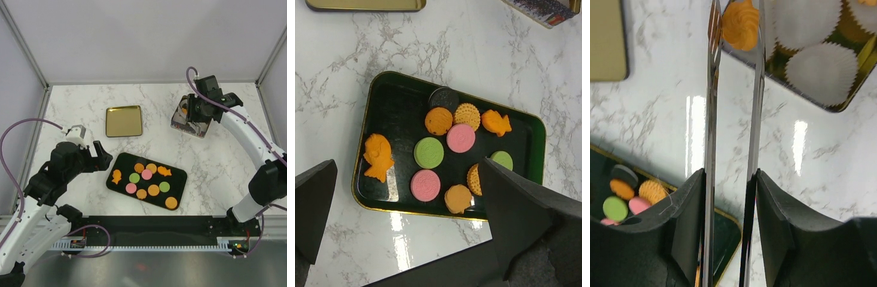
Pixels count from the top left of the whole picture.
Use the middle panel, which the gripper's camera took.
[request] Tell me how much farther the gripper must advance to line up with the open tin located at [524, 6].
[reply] 38 centimeters along the approach axis.
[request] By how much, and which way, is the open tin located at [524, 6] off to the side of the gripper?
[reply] Roughly 21 centimeters right for the open tin located at [524, 6].
